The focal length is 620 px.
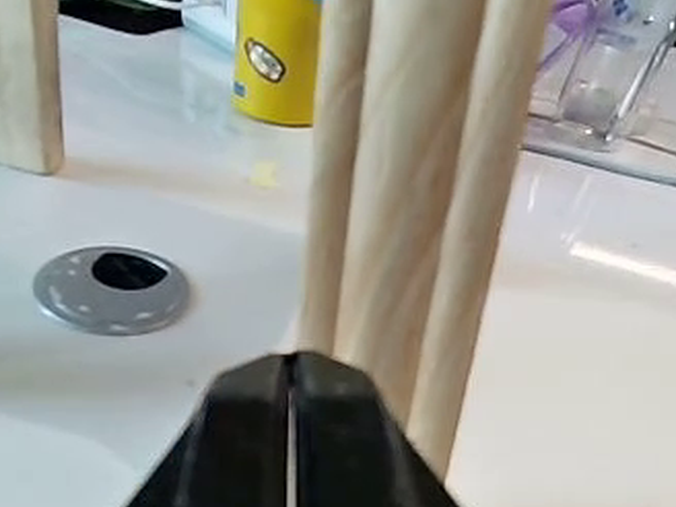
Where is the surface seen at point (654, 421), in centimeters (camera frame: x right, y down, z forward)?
(11.7, 6.3, 23.9)

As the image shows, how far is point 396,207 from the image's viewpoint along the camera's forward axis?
118mm

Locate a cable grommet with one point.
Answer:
(114, 287)

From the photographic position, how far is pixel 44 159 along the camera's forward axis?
30.5 centimetres

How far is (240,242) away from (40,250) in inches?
3.49

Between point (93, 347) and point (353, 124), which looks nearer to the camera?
point (353, 124)

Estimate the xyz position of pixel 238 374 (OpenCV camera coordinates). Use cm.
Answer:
(-1.4, 1.7, 8.7)

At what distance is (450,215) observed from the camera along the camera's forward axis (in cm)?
11.8

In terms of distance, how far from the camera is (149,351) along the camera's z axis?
21.1 centimetres

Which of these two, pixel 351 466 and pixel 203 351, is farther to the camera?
pixel 203 351

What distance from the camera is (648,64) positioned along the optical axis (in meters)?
0.533

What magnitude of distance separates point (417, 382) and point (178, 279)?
0.147 m

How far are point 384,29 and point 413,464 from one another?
0.237 ft

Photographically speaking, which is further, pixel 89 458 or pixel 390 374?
pixel 89 458

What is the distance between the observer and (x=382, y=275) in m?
0.122

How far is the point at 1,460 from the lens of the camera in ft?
0.514

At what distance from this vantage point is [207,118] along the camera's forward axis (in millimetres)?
438
